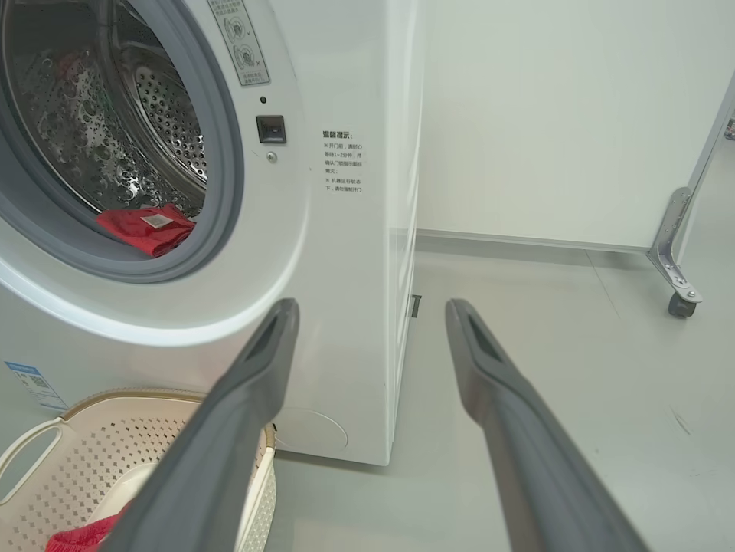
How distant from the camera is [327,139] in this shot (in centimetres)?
25.4

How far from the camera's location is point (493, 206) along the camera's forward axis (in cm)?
85.3

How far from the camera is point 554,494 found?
57 mm

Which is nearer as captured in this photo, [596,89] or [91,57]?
[91,57]

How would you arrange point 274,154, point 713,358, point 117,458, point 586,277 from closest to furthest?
1. point 274,154
2. point 117,458
3. point 713,358
4. point 586,277

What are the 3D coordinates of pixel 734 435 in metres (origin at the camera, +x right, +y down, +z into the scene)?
(0.532, 0.231, 0.537)

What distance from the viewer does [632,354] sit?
67.5 centimetres

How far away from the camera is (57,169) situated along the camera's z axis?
1.387 feet

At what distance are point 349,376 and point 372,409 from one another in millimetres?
54

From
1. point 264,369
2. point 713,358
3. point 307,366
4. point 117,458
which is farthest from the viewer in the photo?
point 713,358

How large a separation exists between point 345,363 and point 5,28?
18.32 inches

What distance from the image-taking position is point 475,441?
1.760 ft

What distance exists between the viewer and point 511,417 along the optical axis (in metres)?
0.070

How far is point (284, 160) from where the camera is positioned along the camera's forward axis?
0.284 metres

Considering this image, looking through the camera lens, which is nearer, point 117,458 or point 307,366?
point 307,366

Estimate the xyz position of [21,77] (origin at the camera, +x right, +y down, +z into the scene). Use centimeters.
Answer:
(-37.6, -21.6, 38.2)

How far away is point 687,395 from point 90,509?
866 mm

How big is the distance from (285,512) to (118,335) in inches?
11.40

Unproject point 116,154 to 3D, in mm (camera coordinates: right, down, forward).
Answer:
(-391, -190, 571)

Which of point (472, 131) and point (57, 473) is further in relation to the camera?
point (472, 131)

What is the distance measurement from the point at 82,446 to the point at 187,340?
0.671 ft

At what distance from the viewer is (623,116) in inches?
27.21

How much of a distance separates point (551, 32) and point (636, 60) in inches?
5.98
